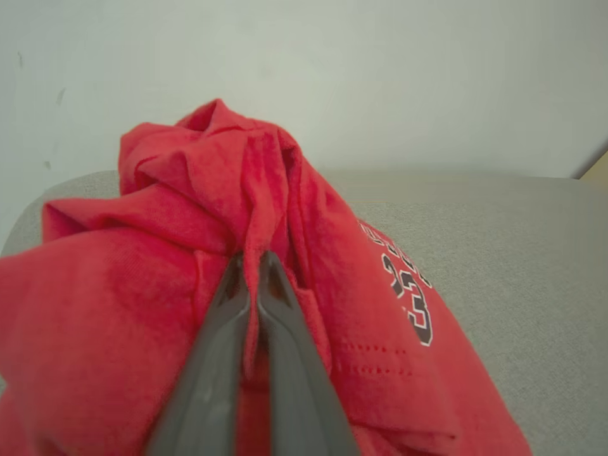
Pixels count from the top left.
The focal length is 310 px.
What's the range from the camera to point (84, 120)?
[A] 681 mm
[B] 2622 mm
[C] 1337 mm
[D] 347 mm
[D]
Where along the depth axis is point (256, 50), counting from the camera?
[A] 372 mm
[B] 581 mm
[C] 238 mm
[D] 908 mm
[A]
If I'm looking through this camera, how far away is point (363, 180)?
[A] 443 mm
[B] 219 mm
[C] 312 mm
[C]
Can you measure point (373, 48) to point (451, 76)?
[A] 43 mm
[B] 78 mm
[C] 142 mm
[C]
